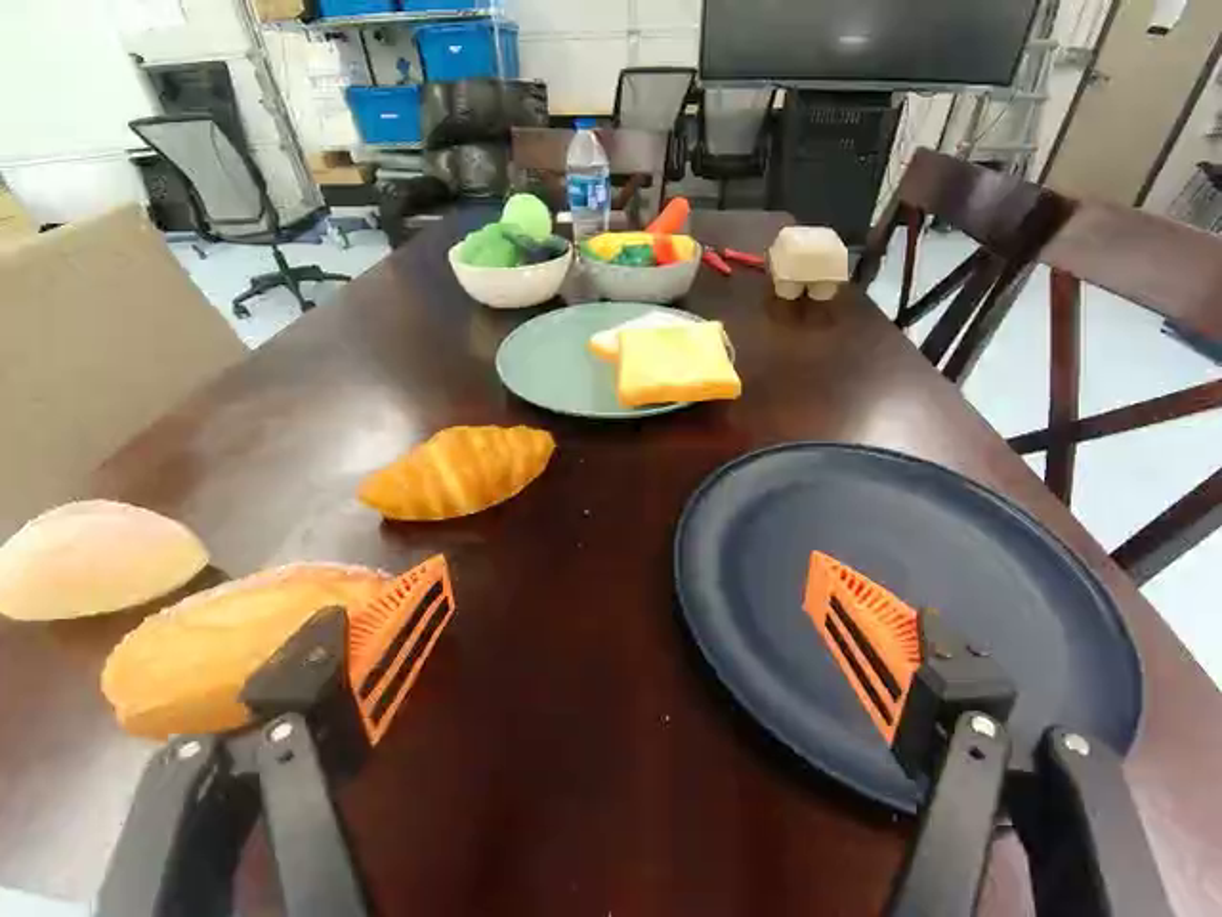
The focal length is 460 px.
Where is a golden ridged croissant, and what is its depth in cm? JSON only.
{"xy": [461, 474], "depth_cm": 32.2}
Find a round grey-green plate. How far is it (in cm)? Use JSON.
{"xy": [547, 363], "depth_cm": 49.8}
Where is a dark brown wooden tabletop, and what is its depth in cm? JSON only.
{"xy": [571, 763], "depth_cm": 21.2}
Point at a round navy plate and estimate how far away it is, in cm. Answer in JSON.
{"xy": [860, 497], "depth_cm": 34.1}
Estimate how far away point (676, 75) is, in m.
2.461
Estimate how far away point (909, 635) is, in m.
0.129
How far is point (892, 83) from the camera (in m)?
2.562
